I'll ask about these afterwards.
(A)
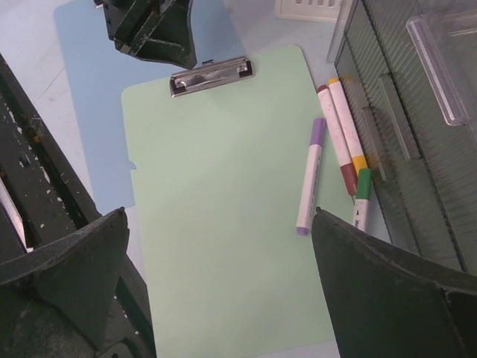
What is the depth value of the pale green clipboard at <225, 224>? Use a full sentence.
The pale green clipboard at <225, 224> is at a depth of 32.8 centimetres.

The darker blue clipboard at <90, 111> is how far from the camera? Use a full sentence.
The picture puts the darker blue clipboard at <90, 111> at a depth of 37.8 centimetres.

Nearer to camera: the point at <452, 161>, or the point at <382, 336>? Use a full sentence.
For the point at <452, 161> versus the point at <382, 336>, closer to the camera is the point at <382, 336>.

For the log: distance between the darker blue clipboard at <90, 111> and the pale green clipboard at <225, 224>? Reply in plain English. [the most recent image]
Straight-line distance, the darker blue clipboard at <90, 111> to the pale green clipboard at <225, 224>: 21.3 centimetres.

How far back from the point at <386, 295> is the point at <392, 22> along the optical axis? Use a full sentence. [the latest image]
Seen from the camera, the point at <392, 22> lies further off than the point at <386, 295> by about 14.0 centimetres.

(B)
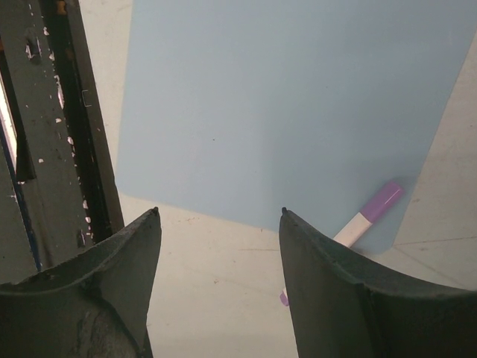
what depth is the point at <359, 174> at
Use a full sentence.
Seen from the camera, the point at <359, 174> lies at a depth of 23.3 centimetres.

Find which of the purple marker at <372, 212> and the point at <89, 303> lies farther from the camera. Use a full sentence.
Checking the purple marker at <372, 212> against the point at <89, 303>, the farther from the camera turns out to be the purple marker at <372, 212>.

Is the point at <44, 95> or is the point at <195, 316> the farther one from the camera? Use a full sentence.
As for the point at <44, 95> and the point at <195, 316>, the farther away is the point at <195, 316>.

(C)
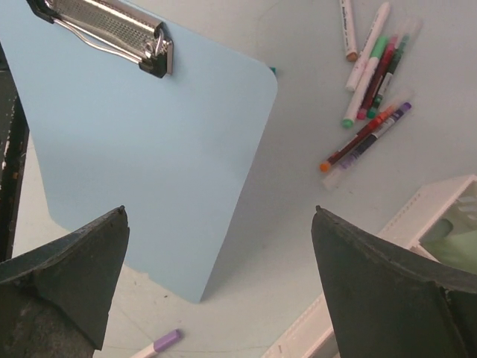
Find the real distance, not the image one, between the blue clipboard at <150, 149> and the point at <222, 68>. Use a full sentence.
In the real scene, the blue clipboard at <150, 149> and the point at <222, 68> are separated by 9.5 centimetres, point to point.

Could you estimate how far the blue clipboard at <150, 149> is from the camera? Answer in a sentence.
The distance between the camera and the blue clipboard at <150, 149> comes out to 22.7 centimetres.

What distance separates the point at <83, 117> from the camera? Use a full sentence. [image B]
Relative to the camera, the point at <83, 117> sits at a depth of 24.6 centimetres.

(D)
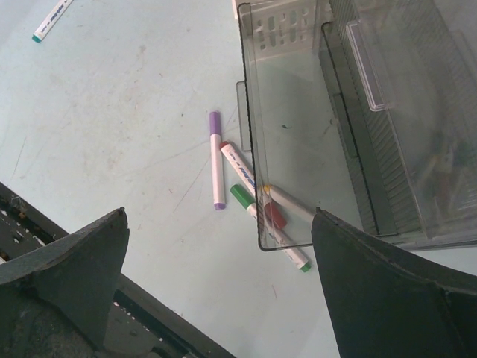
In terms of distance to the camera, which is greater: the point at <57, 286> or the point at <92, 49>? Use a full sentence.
Of the point at <57, 286> and the point at <92, 49>, the more remote from the camera is the point at <92, 49>.

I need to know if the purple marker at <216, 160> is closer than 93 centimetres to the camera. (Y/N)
Y

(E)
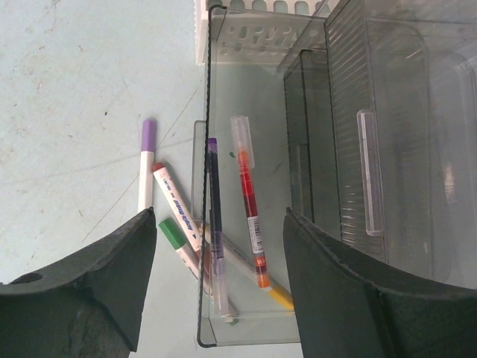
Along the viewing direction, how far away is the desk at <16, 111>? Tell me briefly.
The desk at <16, 111> is at a depth of 29.9 centimetres.

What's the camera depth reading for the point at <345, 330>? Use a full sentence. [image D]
Seen from the camera, the point at <345, 330> lies at a depth of 11.1 centimetres.

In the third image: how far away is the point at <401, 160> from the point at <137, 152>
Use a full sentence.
The Euclidean distance from the point at <137, 152> to the point at <401, 160> measures 30.8 centimetres.

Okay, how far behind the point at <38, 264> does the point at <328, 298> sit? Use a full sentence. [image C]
The point at <328, 298> is farther from the camera than the point at <38, 264> by 4.8 centimetres.

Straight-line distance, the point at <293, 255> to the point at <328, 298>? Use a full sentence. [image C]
As the crow flies, the point at <293, 255> to the point at <328, 298> is 25.4 centimetres.

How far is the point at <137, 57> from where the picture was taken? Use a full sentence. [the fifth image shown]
By my estimate, the point at <137, 57> is 32.2 centimetres from the camera.

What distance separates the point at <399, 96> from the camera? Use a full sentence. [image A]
The camera is separated from the point at <399, 96> by 23.7 centimetres.

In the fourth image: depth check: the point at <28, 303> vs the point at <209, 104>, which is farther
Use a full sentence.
Of the point at <28, 303> and the point at <209, 104>, the one with the larger depth is the point at <209, 104>.

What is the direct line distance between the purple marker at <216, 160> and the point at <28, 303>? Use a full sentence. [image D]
From the purple marker at <216, 160> to the point at <28, 303> it is 31.9 centimetres.

